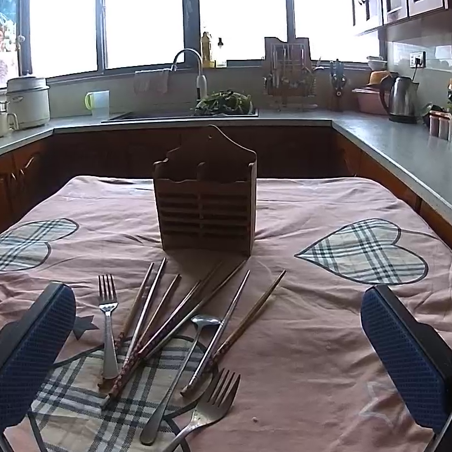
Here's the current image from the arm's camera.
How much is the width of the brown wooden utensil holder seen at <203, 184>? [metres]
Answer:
Roughly 0.148 m
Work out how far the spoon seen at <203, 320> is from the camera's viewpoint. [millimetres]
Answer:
Roughly 362 mm
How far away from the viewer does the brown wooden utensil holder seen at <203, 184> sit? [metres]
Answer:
Roughly 0.487 m
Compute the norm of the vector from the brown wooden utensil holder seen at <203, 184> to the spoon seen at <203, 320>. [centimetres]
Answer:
Roughly 19.7 cm
